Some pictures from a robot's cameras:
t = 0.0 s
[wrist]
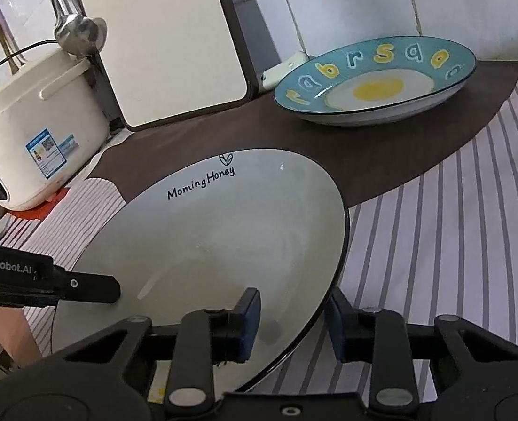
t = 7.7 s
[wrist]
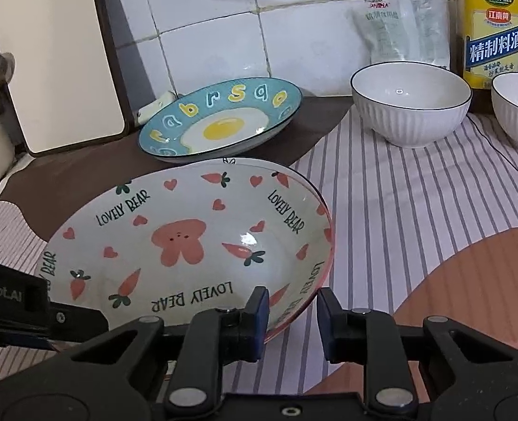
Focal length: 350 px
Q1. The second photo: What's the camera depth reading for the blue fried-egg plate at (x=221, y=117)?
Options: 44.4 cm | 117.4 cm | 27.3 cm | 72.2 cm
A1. 44.4 cm

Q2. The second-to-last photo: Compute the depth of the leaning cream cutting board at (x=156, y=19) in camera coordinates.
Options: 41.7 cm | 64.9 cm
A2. 41.7 cm

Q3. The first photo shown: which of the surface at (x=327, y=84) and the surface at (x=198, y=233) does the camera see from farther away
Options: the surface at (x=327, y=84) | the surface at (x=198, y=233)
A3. the surface at (x=327, y=84)

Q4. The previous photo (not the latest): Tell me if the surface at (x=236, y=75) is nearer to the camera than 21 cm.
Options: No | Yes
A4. No

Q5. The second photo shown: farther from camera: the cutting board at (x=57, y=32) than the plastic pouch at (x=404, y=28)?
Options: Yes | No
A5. Yes

